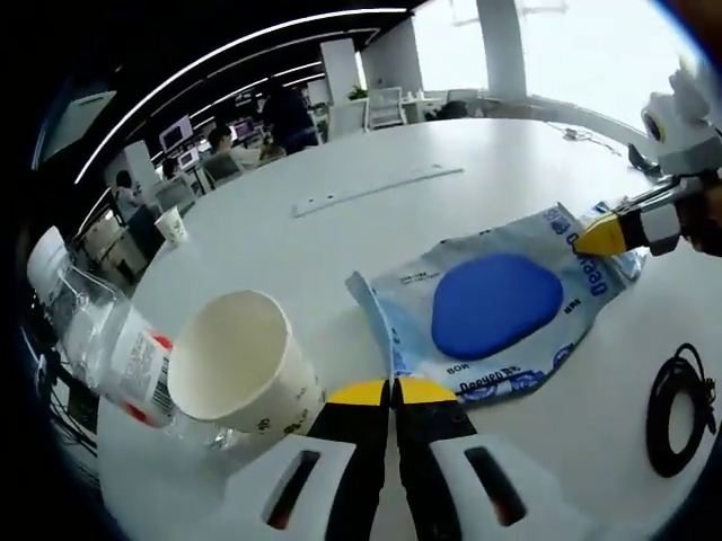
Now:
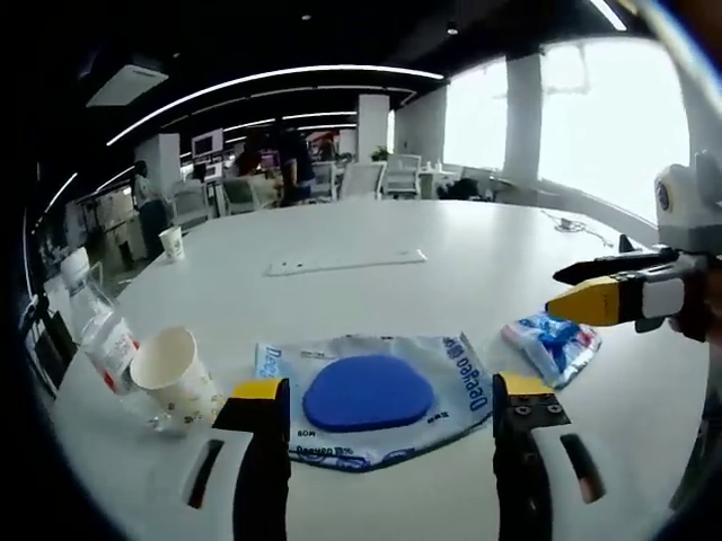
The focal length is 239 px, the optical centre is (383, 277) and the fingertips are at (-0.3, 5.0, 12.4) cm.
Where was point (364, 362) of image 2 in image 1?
[474, 267]
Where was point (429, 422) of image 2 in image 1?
[567, 312]
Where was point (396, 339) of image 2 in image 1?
[495, 231]
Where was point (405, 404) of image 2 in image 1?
[540, 298]
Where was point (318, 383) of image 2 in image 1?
[439, 307]
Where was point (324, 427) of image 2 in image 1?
[472, 357]
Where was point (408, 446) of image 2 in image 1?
[567, 343]
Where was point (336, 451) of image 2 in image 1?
[505, 373]
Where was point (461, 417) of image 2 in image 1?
[593, 299]
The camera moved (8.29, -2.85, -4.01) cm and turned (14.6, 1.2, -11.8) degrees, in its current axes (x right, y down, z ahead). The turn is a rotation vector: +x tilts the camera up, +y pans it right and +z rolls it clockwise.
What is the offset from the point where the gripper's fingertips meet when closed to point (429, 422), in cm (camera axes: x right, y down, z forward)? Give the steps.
Same point in image 1: (567, 312)
Lens distortion: too large to triangulate
Estimated depth: about 16.4 cm
Right of the camera: about 3.7 cm
Down from the camera: about 11.6 cm
From the fingertips = (right, down, depth) - fingertips = (3.7, 11.6, 16.4) - (-0.3, 5.0, 12.4) = (4.0, 6.6, 4.0) cm
Between the fingers? no
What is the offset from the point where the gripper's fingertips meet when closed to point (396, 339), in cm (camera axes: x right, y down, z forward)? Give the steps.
Same point in image 1: (495, 231)
Lens distortion: too large to triangulate
Estimated depth: about 24.0 cm
Right of the camera: about 1.4 cm
Down from the camera: about 6.4 cm
From the fingertips = (right, down, depth) - fingertips = (1.4, 6.4, 24.0) - (-0.3, 5.0, 12.4) = (1.7, 1.4, 11.6) cm
Between the fingers? no
